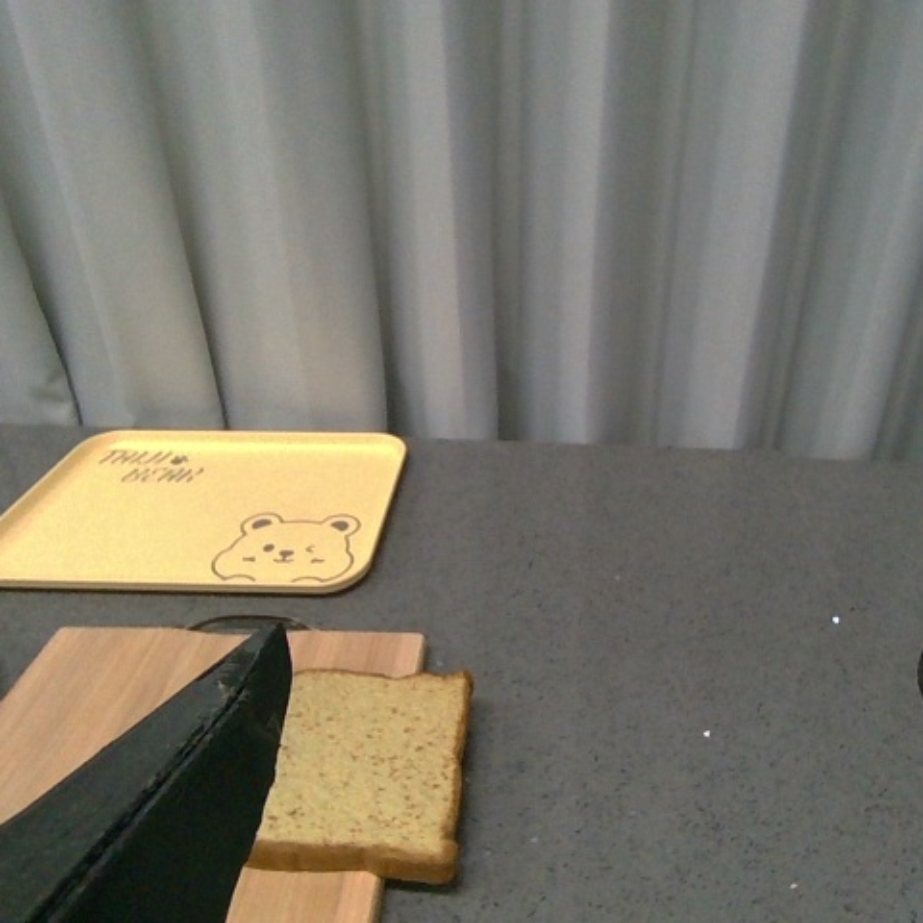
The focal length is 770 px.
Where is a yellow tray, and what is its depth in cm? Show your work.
Pixel: (143, 508)
Edges: (11, 507), (384, 515)
Apparent size = √((384 − 11)² + (515 − 507)²) = 373 px
Physical size ≈ 31.1 cm
Distance = focal length × physical size ÷ apparent size = 770 × 31.1 ÷ 373 = 64.2 cm
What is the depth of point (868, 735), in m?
0.44
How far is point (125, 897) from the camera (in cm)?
6.7
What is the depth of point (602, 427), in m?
0.76
